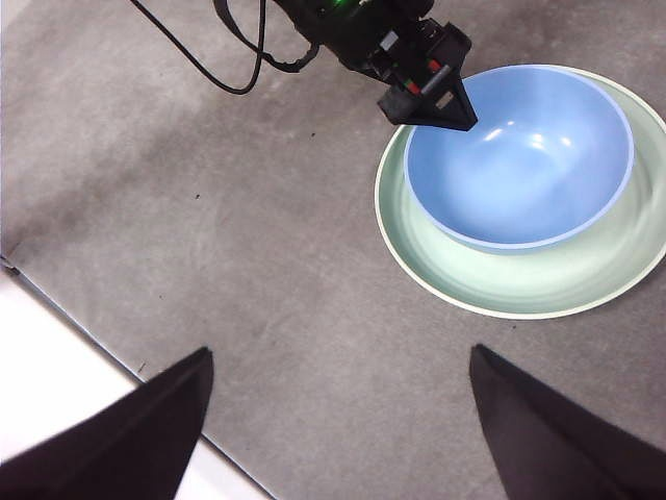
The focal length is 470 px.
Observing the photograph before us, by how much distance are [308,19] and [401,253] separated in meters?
0.164

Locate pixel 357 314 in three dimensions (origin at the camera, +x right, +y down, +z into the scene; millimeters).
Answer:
(12, 49, 346)

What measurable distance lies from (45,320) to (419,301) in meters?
0.340

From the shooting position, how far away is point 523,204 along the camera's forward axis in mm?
339

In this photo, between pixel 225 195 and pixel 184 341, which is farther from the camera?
pixel 225 195

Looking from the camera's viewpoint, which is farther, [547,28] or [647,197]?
[547,28]

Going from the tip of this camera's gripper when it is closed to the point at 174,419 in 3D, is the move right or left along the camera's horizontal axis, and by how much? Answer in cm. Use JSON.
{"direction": "left", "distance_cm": 3.6}

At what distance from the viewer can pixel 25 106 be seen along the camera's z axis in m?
0.567

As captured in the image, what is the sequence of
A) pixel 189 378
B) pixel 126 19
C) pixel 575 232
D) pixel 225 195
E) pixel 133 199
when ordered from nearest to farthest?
pixel 189 378
pixel 575 232
pixel 225 195
pixel 133 199
pixel 126 19

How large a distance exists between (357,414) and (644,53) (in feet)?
1.147

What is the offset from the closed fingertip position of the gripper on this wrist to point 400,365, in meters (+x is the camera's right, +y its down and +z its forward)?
(0.039, 0.051, 0.200)

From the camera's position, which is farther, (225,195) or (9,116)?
(9,116)

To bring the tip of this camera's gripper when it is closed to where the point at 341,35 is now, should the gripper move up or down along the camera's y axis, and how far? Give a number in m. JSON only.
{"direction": "up", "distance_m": 0.154}

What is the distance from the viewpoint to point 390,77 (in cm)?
30.1

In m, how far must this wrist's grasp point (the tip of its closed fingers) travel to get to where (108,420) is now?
0.057

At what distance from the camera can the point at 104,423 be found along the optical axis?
0.275 ft

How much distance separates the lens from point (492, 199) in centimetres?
34.8

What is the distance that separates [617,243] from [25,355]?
48.3cm

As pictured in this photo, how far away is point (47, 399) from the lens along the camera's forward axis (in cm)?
39.2

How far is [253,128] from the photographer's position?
0.448 meters

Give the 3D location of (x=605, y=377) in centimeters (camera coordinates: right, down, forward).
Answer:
(16.0, 7.8, 28.5)

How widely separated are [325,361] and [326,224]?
0.111 meters

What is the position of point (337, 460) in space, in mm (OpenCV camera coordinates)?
(-2, 140, 310)

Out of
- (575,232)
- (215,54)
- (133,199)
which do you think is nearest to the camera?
(575,232)

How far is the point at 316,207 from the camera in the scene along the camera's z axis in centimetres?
39.3

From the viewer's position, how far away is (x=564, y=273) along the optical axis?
0.311 metres

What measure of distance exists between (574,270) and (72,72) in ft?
1.932
